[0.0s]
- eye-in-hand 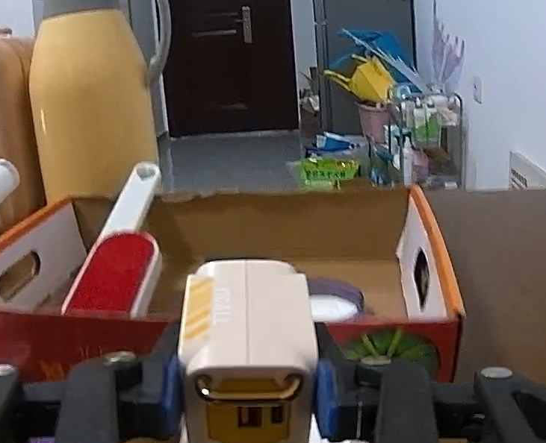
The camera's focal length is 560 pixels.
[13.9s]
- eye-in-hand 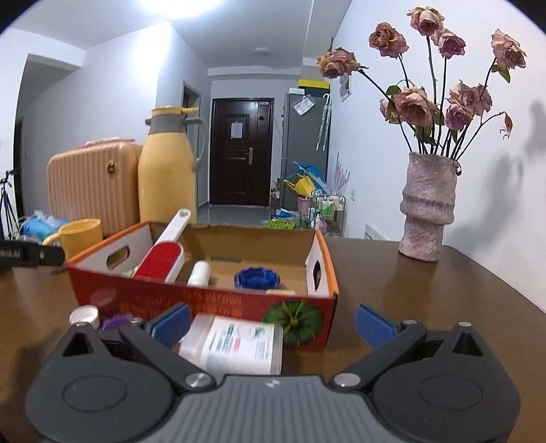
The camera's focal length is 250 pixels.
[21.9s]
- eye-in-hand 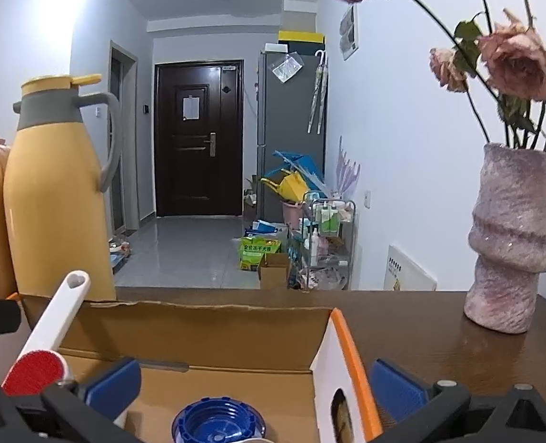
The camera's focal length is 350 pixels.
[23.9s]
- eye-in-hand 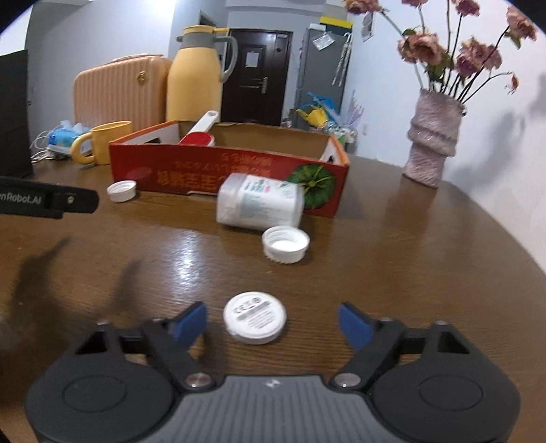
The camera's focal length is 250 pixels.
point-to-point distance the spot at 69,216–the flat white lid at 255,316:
285 millimetres
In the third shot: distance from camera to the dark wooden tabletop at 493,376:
299 millimetres
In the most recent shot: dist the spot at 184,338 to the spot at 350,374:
74 millimetres
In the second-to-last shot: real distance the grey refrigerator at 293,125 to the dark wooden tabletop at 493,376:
2772 millimetres
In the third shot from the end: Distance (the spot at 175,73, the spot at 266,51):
1482 millimetres
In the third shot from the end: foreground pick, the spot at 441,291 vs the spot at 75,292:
the spot at 75,292
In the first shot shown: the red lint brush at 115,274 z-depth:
395 millimetres
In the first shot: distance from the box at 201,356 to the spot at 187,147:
4693 millimetres
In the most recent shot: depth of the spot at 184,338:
102 millimetres
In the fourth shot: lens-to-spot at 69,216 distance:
252 millimetres
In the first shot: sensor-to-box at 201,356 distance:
114 millimetres
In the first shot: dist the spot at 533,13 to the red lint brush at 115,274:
1310 millimetres
